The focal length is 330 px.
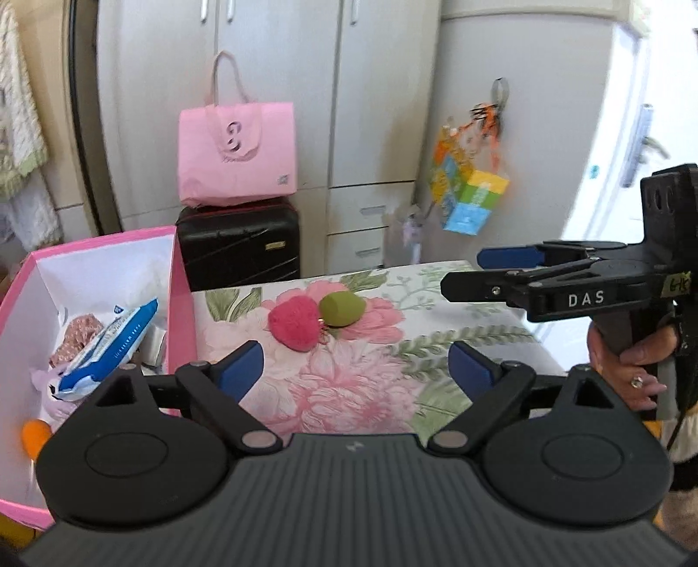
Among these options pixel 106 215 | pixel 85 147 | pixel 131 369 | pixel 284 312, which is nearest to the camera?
pixel 131 369

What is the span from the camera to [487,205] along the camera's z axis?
29.91 inches

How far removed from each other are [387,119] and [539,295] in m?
0.981

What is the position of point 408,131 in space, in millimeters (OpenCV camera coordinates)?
(193, -469, 1032)

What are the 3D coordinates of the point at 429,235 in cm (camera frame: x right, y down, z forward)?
(27.9, -12.1, 115.6)

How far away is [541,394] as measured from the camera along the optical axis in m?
0.082

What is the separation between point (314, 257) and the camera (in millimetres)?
1191

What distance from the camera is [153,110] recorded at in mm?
686

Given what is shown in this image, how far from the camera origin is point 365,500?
1.71 inches

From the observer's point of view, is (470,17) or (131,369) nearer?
(131,369)

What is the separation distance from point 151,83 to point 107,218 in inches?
21.45

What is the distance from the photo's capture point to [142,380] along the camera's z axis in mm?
76

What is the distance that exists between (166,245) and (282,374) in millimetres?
181

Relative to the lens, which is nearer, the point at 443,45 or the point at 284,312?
the point at 284,312

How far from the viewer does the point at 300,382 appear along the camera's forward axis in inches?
11.94

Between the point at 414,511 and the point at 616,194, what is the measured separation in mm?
827

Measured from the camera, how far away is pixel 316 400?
288 mm

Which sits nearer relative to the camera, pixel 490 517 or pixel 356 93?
pixel 490 517

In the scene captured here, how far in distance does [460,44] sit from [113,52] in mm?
1013

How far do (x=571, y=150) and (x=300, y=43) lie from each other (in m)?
0.737

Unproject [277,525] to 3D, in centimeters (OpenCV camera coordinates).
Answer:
(-1.1, 3.9, 3.7)

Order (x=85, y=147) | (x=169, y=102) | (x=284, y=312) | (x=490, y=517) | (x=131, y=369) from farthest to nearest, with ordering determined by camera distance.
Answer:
1. (x=85, y=147)
2. (x=169, y=102)
3. (x=284, y=312)
4. (x=131, y=369)
5. (x=490, y=517)

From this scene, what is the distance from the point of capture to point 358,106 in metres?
0.917
